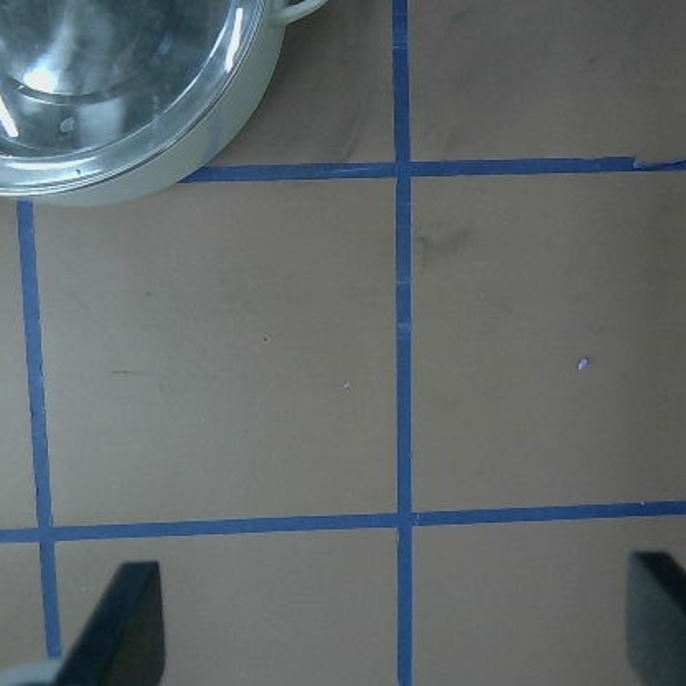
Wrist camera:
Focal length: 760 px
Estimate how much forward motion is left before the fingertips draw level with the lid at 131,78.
23.1 centimetres
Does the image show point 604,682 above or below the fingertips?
Below
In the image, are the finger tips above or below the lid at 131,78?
Below
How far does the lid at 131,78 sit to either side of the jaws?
Left: 11.2 centimetres
